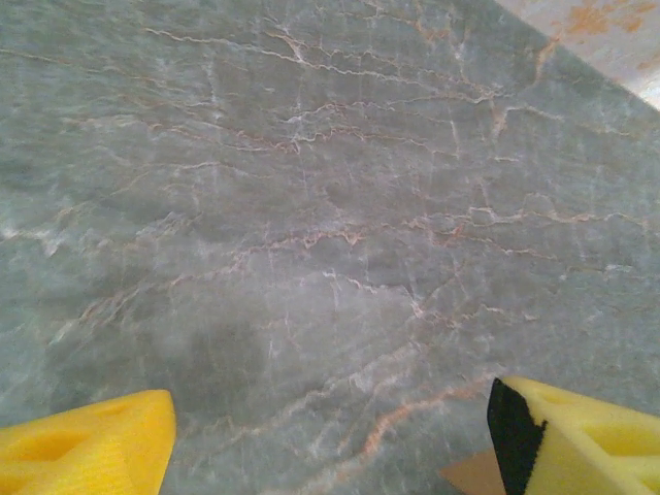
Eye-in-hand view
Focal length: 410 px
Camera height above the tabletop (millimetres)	175
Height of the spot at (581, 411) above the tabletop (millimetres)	129
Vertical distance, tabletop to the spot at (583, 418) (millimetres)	131
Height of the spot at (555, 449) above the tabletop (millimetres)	129
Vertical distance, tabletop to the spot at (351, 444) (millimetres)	0
